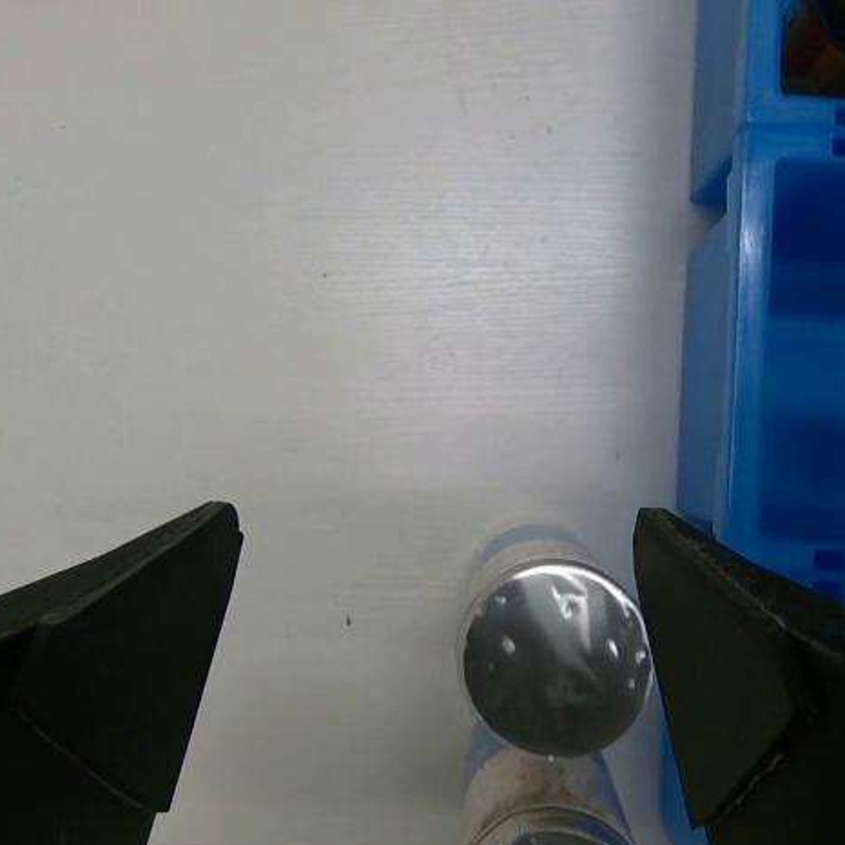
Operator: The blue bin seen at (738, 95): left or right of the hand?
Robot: Right.
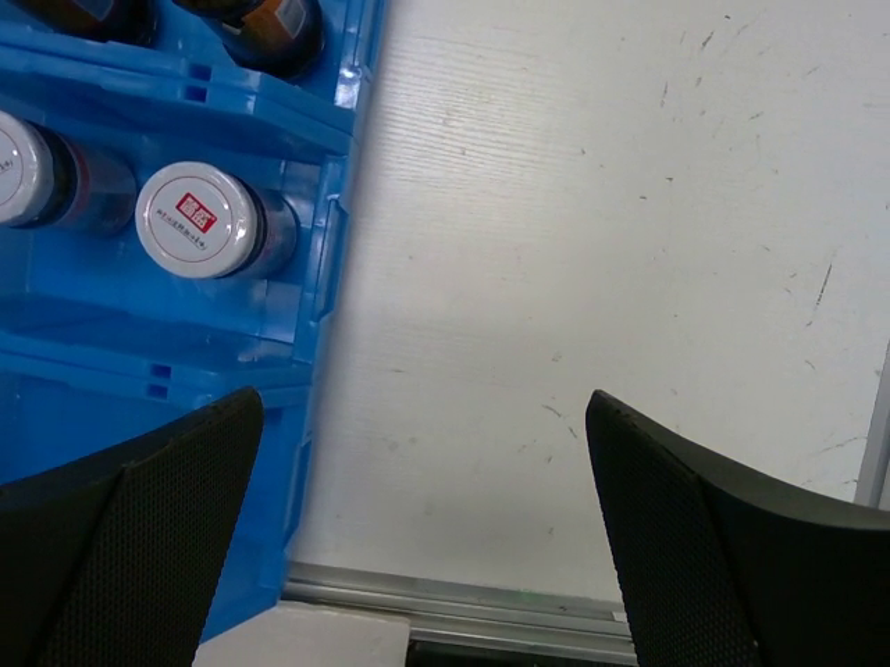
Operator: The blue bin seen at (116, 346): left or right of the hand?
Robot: Left.
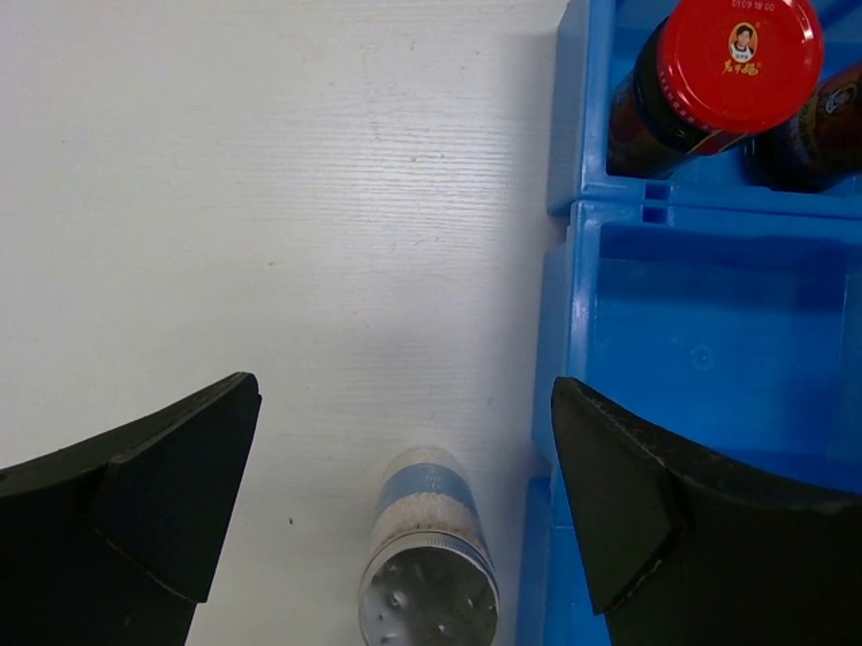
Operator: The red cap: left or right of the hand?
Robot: Right.
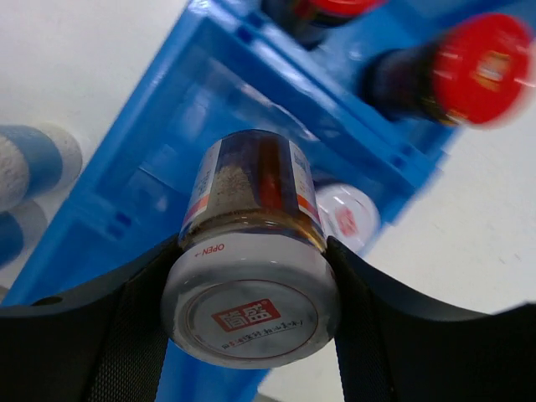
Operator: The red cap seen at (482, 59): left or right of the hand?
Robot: Right.
